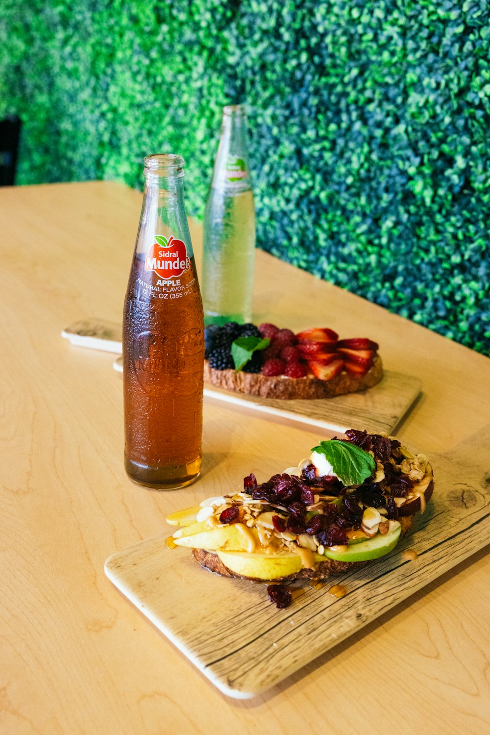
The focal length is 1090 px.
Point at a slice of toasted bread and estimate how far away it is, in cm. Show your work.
Pixel: (300, 574)
Opposite edges: (201, 566), (410, 526)
Span in the image = √((410 - 201)² + (566 - 526)²) = 213 px
Real span ≈ 13.9 cm
Depth = focal length · real span / span in the image = 1090 · 13.9 / 213 = 71.1 cm
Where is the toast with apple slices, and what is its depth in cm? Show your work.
Pixel: (312, 513)
Opposite edges: (169, 544), (431, 475)
Span in the image = √((431 - 169)² + (544 - 475)²) = 271 px
Real span ≈ 17.9 cm
Depth = focal length · real span / span in the image = 1090 · 17.9 / 271 = 72.0 cm
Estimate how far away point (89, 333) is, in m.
1.069
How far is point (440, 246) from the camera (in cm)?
115.3
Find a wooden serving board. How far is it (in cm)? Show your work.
Pixel: (338, 408)
Opposite edges: (113, 366), (410, 406)
Span in the image = √((410 - 113)² + (406 - 366)²) = 300 px
Real span ≈ 26.2 cm
Depth = focal length · real span / span in the image = 1090 · 26.2 / 300 = 95.2 cm
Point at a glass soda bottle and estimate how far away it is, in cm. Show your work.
Pixel: (164, 339)
Opposite edges: (164, 157), (164, 489)
Span in the image = 489 - 157 = 332 px
Real span ≈ 23.8 cm
Depth = focal length · real span / span in the image = 1090 · 23.8 / 332 = 78.1 cm
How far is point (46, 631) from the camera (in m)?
0.679
